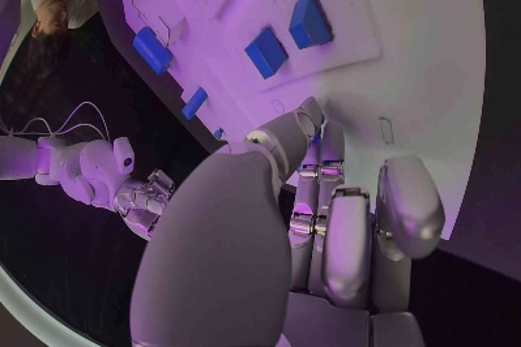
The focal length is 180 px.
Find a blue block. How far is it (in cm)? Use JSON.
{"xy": [265, 51], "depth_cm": 9.6}
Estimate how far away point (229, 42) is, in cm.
12.6
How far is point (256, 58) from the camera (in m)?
0.099
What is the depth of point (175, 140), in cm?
69.8
